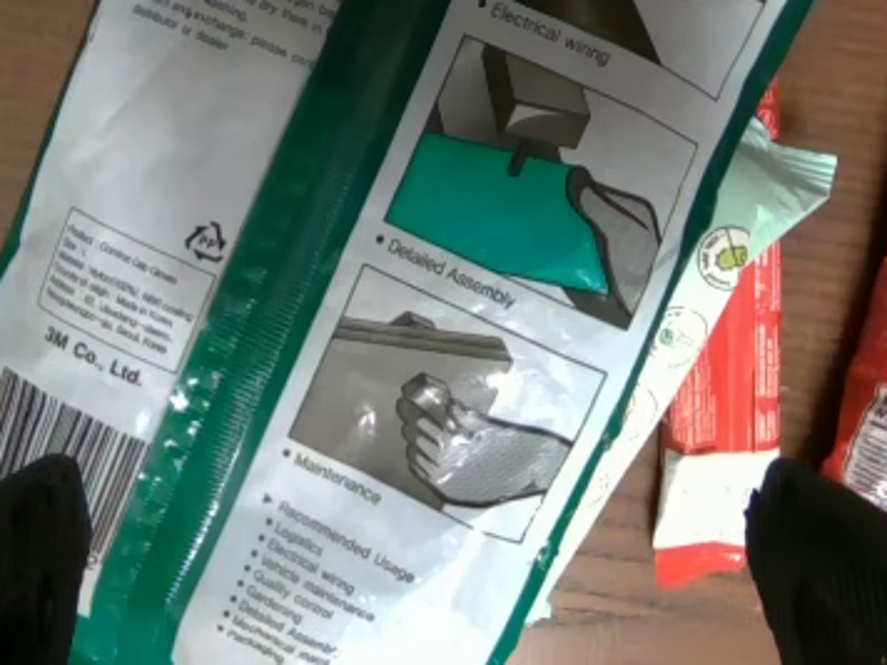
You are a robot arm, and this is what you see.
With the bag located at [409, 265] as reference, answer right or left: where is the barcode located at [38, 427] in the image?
Left
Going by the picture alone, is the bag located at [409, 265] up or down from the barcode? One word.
Up
